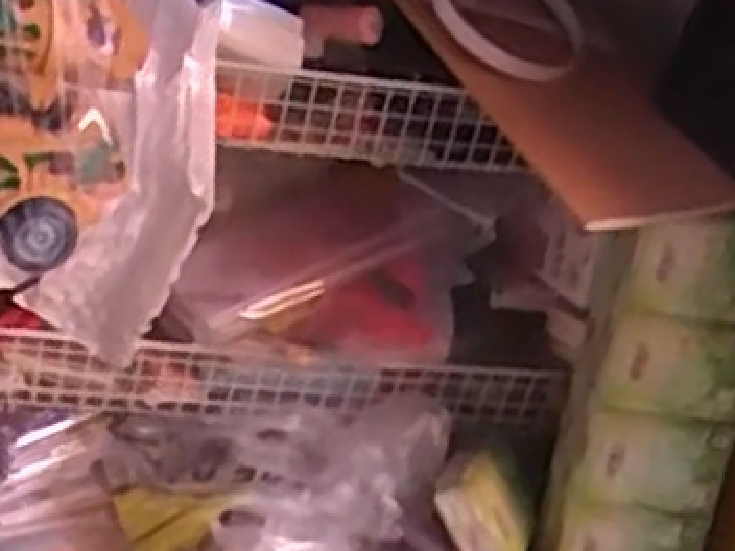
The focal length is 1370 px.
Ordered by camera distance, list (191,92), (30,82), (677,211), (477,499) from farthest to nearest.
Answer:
1. (477,499)
2. (677,211)
3. (191,92)
4. (30,82)

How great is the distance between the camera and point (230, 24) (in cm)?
64.3

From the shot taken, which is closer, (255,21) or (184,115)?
(184,115)

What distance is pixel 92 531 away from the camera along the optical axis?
0.754m

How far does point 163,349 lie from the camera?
70.9 cm

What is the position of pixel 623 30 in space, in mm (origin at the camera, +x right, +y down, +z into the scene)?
(132, -127, 715)

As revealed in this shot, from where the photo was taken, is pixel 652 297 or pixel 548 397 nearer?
pixel 652 297

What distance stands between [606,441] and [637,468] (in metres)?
0.023

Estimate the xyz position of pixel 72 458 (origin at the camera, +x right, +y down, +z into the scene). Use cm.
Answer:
(-16.0, 9.9, 73.9)

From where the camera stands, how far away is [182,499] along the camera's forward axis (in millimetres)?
706

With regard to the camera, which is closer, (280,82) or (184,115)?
(184,115)

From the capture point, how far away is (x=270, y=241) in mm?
758

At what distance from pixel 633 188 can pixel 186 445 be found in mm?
276

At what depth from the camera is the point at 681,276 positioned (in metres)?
0.676

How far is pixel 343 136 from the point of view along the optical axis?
68.2cm

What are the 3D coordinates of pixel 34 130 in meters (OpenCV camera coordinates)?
(-0.125, -0.054, 0.507)

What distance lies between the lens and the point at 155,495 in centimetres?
70.6

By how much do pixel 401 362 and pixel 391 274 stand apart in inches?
1.91

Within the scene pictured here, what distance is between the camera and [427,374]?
744 mm

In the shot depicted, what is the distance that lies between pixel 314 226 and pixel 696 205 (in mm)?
213

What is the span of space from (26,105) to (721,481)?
1.311 ft

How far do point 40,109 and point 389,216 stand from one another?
27.7 cm

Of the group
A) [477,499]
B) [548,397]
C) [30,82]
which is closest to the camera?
[30,82]
